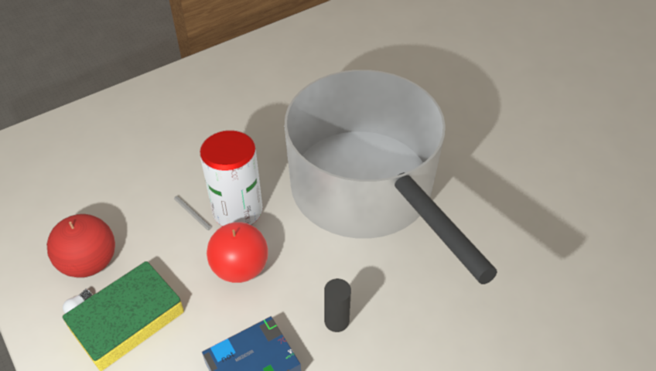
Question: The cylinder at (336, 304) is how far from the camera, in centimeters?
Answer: 71

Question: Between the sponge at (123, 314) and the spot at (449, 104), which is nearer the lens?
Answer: sponge at (123, 314)

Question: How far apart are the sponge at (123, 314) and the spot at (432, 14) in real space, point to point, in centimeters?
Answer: 74

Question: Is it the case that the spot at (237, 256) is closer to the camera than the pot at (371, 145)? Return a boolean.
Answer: true

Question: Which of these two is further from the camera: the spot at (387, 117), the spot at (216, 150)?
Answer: spot at (387, 117)

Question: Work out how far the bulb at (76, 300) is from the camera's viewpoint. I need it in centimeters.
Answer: 76

